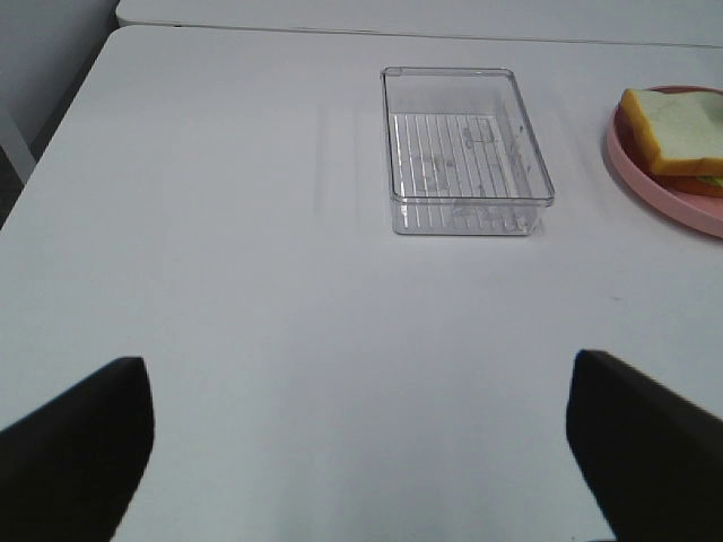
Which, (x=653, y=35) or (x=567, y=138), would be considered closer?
(x=567, y=138)

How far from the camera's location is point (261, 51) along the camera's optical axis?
664 millimetres

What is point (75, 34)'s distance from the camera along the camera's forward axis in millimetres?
659

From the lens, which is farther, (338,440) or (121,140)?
(121,140)

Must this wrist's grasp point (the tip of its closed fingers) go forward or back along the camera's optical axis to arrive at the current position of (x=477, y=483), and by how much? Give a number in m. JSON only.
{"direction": "forward", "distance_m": 0.227}

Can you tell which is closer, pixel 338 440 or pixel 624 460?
pixel 624 460

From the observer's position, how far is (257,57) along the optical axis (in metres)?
0.65

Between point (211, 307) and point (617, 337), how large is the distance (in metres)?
0.31

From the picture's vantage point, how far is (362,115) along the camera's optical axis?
591mm

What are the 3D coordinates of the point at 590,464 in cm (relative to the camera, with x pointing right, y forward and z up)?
(4.6, 11.2, -4.4)

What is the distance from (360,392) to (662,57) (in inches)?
23.00

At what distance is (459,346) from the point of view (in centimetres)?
41.2

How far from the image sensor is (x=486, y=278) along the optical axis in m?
0.46

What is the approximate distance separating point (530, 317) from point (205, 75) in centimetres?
43.7

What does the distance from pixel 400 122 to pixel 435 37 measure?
0.592 feet

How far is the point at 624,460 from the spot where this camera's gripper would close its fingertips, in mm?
52

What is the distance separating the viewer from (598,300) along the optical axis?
17.55 inches

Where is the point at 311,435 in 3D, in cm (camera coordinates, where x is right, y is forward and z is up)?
(-3.1, 36.3, -12.3)

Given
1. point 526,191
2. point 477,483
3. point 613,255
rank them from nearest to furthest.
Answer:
1. point 477,483
2. point 613,255
3. point 526,191

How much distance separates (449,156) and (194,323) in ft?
0.96

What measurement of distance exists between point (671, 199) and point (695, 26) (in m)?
0.40

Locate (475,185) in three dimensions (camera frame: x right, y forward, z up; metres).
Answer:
(0.110, 0.528, 0.057)

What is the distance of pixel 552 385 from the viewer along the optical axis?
0.40 m

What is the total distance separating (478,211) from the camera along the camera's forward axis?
1.540 ft

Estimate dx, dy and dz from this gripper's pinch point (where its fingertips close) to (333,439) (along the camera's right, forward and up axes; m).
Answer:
(-0.016, 0.242, -0.094)

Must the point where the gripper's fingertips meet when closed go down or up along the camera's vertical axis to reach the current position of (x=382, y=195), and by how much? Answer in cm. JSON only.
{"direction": "up", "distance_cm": 7.8}

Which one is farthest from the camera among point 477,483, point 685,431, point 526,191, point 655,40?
point 655,40
